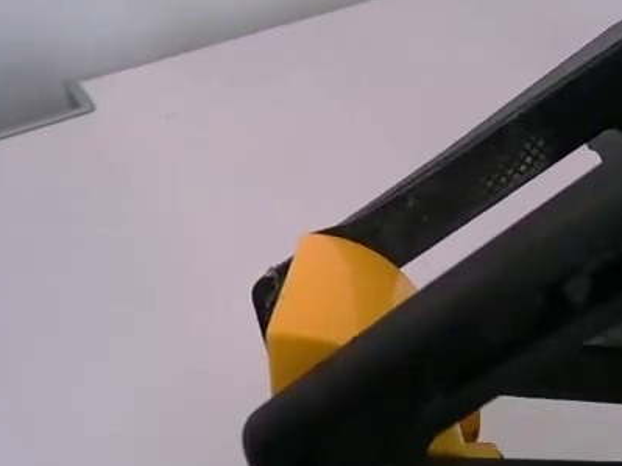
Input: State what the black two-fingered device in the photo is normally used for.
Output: It is normally used for grasping and holding objects so they can be picked up and moved.
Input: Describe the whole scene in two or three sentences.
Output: Black gripper fingers reach in from the right, with a yellow-orange object between them. Below is a plain, pale surface that is mostly empty. A grey, corner-shaped edge is visible at the upper left.
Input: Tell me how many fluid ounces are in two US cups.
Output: Two US cups contain 16 US fluid ounces.
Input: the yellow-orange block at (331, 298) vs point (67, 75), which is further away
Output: point (67, 75)
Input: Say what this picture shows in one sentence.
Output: A black gripper has its jaws around a yellow-orange object above a pale, flat surface.
